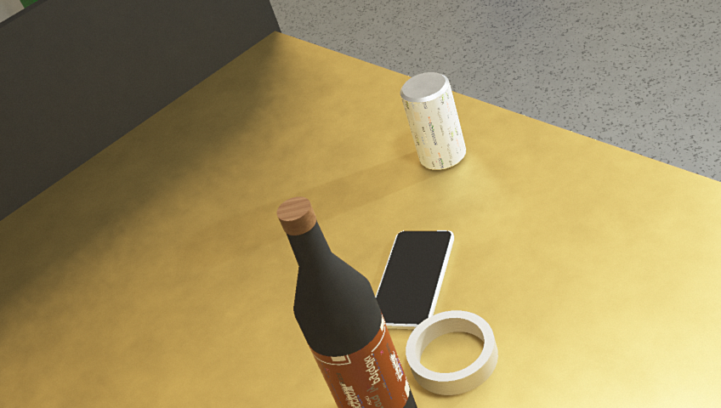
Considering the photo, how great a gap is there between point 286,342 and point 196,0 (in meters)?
0.726

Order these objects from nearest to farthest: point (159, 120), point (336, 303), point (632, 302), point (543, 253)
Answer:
point (336, 303)
point (632, 302)
point (543, 253)
point (159, 120)

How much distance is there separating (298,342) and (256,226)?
0.786 ft

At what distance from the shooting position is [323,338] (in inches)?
31.59

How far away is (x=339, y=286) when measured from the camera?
2.578 ft

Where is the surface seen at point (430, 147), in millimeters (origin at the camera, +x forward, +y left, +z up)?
(1193, -94, 76)

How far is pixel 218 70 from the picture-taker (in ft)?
5.275

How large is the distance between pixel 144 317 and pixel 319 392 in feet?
0.981

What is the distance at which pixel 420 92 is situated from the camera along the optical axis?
1.156 metres

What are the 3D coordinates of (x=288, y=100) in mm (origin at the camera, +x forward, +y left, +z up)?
(1464, 118, 170)

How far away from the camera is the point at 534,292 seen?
1.010 meters

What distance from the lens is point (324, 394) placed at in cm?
98.2

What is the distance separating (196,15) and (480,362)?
88.7 centimetres

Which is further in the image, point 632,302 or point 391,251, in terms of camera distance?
point 391,251

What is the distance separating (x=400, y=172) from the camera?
1.242 m

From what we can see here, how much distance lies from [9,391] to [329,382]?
49.5 centimetres

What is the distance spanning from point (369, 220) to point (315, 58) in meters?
0.465

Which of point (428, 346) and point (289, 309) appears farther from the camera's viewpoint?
point (289, 309)

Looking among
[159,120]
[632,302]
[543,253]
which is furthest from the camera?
[159,120]

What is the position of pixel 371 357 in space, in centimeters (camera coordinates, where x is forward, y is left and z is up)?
(82.8, -1.0, -14.3)

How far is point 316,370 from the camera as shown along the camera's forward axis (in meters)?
1.012

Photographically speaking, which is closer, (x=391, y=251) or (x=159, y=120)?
(x=391, y=251)

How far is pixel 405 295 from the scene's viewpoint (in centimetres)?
105.0
